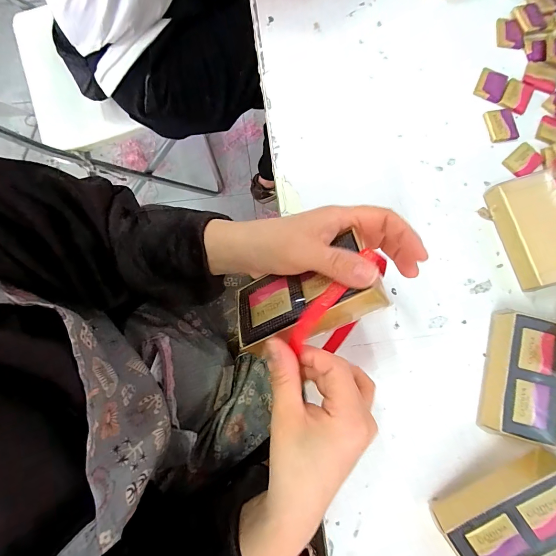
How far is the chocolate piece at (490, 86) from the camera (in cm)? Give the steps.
Endpoints: (497, 72), (485, 100)
Actual span ≈ 3.8 cm
Span in the image = √((497 − 485)² + (100 − 72)²) = 30 px
Focal length ≈ 320 px
Depth = focal length × actual span ÷ span in the image = 320 × 3.8 ÷ 30 = 40.5 cm
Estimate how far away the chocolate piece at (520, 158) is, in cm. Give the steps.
Endpoints: (511, 173), (535, 149)
Actual span ≈ 3.9 cm
Span in the image = √((535 − 511)² + (173 − 149)²) = 34 px
Depth = focal length × actual span ÷ span in the image = 320 × 3.9 ÷ 34 = 36.7 cm
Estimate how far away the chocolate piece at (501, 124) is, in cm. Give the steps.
Endpoints: (495, 110), (505, 142)
Actual span ≈ 4.0 cm
Span in the image = √((505 − 495)² + (142 − 110)²) = 34 px
Depth = focal length × actual span ÷ span in the image = 320 × 4.0 ÷ 34 = 37.6 cm
